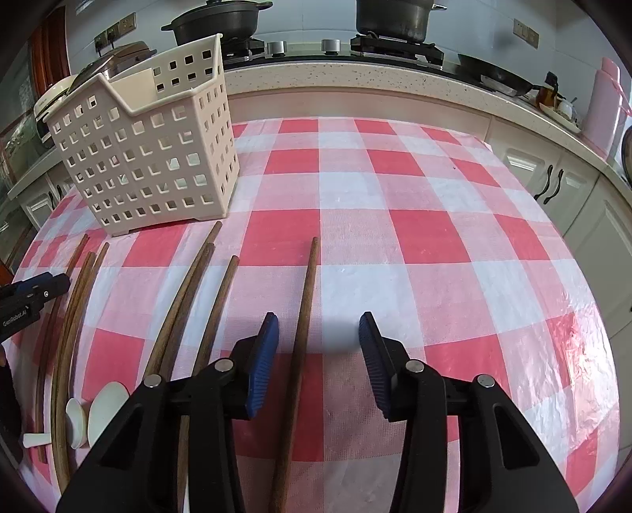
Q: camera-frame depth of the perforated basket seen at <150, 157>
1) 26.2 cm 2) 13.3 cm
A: 2) 13.3 cm
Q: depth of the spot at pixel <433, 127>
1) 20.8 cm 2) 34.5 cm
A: 2) 34.5 cm
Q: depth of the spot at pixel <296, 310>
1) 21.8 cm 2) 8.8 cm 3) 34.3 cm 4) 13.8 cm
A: 4) 13.8 cm
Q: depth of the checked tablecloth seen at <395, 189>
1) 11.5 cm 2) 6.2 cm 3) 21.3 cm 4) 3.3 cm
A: 3) 21.3 cm
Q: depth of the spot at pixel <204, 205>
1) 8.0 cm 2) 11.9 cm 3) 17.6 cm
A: 3) 17.6 cm
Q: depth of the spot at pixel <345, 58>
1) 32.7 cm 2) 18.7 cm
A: 1) 32.7 cm
